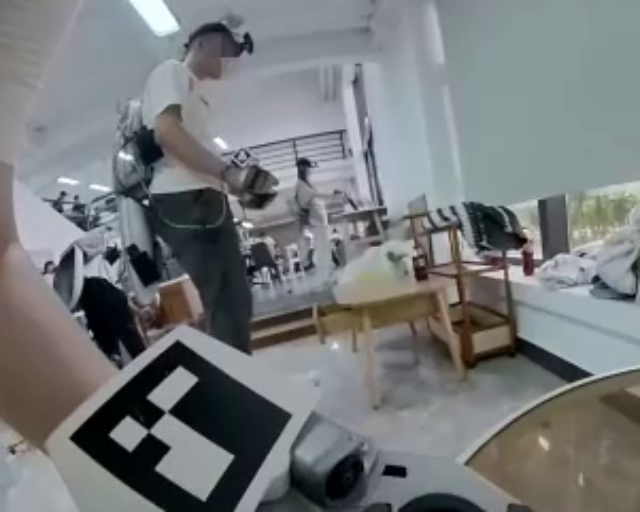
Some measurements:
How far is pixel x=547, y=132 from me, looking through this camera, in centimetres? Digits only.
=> 124.4
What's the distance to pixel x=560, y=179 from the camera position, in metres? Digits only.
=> 1.194
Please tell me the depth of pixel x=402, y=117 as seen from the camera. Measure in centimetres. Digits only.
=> 307.6
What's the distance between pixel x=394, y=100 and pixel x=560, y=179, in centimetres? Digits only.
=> 242.3
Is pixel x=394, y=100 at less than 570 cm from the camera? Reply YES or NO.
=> YES
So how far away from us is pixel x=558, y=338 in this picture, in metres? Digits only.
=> 1.037
